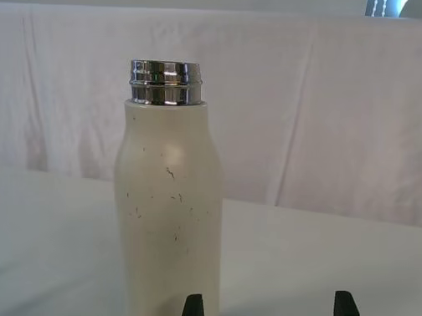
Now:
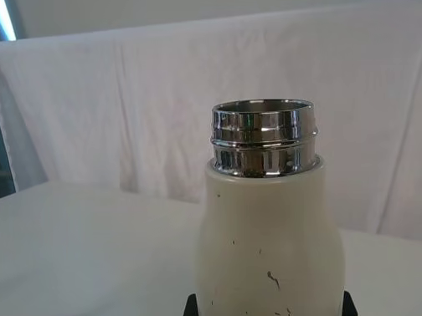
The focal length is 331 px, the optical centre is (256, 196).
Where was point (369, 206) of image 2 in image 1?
[268, 184]
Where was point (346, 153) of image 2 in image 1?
[249, 137]
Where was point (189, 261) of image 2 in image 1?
[104, 226]
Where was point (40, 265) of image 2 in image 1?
out of view
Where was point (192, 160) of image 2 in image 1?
[108, 141]
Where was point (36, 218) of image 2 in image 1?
out of view
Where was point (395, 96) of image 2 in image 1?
[288, 91]
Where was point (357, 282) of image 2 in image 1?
[253, 237]
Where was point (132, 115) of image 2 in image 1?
[43, 93]
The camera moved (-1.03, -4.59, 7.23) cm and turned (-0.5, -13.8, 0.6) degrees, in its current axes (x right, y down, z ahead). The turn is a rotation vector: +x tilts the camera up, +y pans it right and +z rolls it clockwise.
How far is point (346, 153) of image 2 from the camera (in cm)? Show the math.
Same point in image 1: (249, 137)
Lens distortion: small
With the camera's turn undone = (249, 137) rotated by (0.5, 13.8, -0.6) degrees = (329, 132)
Parallax in y = 132 - 153 = -21 px
Pixels from centre = 132 - 196 = -64 px
Depth = (focal length · move down - pixels from centre · move ahead) / parallax = (331 · (-4.59) - (-64) · 7.23) / (-21) = (-1519.29 - (-462.72)) / (-21) = -1056.57 / (-21) = 50.3 cm
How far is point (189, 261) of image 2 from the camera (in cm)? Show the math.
Same point in image 1: (104, 226)
Lens distortion: small
With the camera's turn undone = (104, 226) rotated by (0.5, 13.8, -0.6) degrees = (193, 222)
Parallax in y = 222 - 261 = -39 px
Pixels from centre = 222 - 196 = 26 px
Depth = (focal length · move down - pixels from centre · move ahead) / parallax = (331 · (-4.59) - 26 · 7.23) / (-39) = (-1519.29 - 187.98) / (-39) = -1707.27 / (-39) = 43.8 cm
